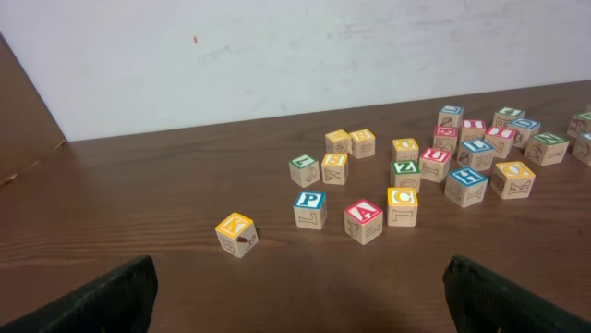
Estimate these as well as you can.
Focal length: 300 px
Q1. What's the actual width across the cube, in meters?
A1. 0.043

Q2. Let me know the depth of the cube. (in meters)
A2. 0.296

